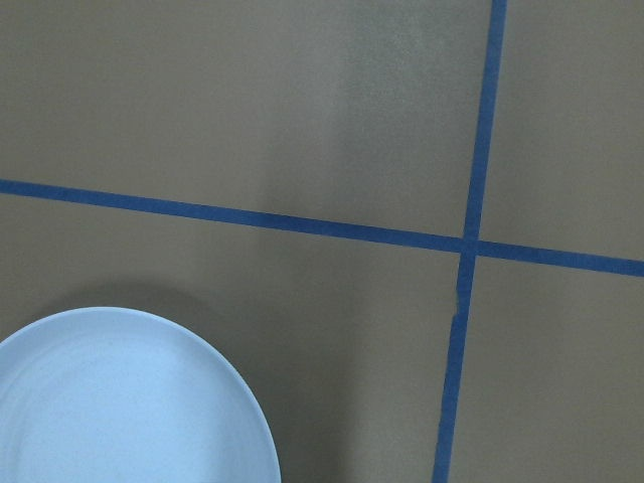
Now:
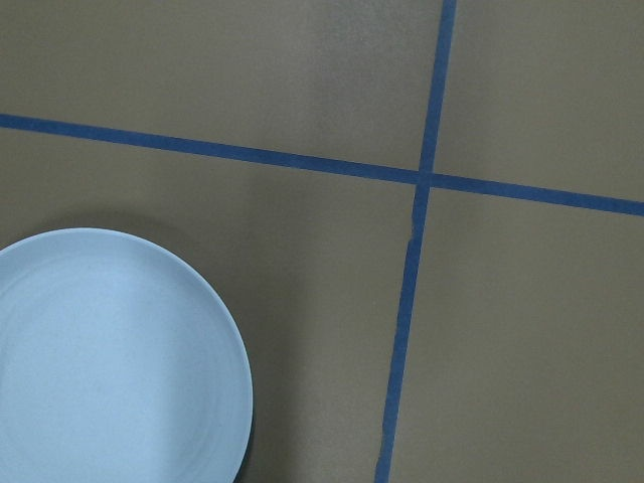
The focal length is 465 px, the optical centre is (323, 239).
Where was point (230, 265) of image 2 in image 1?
[258, 341]
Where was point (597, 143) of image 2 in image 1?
out of view
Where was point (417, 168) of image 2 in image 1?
[461, 235]
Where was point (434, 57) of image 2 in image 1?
[477, 114]
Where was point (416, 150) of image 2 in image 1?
[459, 215]
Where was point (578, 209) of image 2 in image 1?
out of view
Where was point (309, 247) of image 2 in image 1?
[343, 321]
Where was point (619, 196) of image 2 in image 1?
out of view
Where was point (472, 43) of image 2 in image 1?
[519, 98]
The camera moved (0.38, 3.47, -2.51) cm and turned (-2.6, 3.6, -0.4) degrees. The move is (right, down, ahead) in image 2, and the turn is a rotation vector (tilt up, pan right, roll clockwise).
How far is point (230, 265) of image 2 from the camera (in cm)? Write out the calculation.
Same point in image 1: (258, 341)
Lens distortion: small
Without the rotation = (258, 341) rotated by (2.6, -3.6, 0.4) degrees = (228, 320)
Parallax in y = 320 - 265 = 55 px
Pixels from centre = 320 - 239 = 81 px
Depth = (focal length * move down - pixels from centre * move ahead) / parallax = (465 * 3.47 - 81 * (-2.51)) / 55 = (1613.55 - (-203.31)) / 55 = 1816.86 / 55 = 33.0 cm
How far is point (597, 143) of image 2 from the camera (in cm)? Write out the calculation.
Same point in image 1: out of view, so can't triangulate
Estimated depth ~ 33.3 cm
